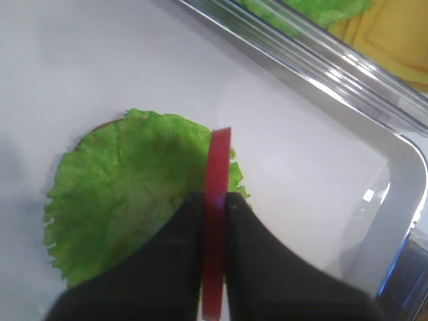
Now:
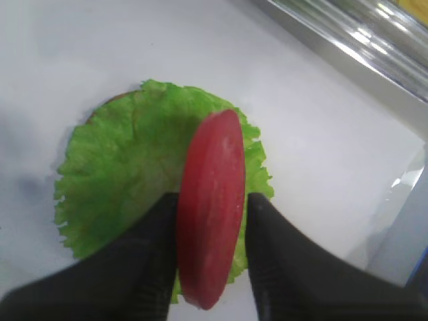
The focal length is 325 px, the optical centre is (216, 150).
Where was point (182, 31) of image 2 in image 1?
[162, 65]
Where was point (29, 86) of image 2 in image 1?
[21, 117]
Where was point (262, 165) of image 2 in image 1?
[240, 184]
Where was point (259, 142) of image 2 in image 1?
[235, 163]
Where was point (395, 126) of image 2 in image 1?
[360, 146]
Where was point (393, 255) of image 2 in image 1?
[364, 267]
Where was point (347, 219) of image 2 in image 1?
[320, 233]
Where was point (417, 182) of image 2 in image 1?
[384, 199]
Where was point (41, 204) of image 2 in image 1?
[31, 227]
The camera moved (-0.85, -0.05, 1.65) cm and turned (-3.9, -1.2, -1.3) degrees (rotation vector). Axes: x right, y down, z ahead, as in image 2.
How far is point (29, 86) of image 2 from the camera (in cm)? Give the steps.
Same point in image 1: (21, 117)
Lens distortion: small
Corrected for the turn = (21, 117) rotated by (3.9, 1.2, 1.3) degrees = (29, 91)
Shift in y = 91 − 86 = 5 px, too small to triangulate
Depth ≈ 18.0 cm
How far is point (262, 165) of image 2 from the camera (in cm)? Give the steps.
Same point in image 1: (240, 184)
Lens distortion: small
Corrected for the turn = (240, 184) rotated by (3.9, 1.2, 1.3) degrees = (246, 162)
Shift in x = 246 − 262 = -16 px
Pixels from centre = 246 − 216 = 30 px
Depth = (focal length × move right − pixels from centre × move ahead) / shift = (325 × (-0.85) − 30 × 1.65) / (-16) = (-276.25 − 49.5) / (-16) = -325.75 / (-16) = 20.4 cm
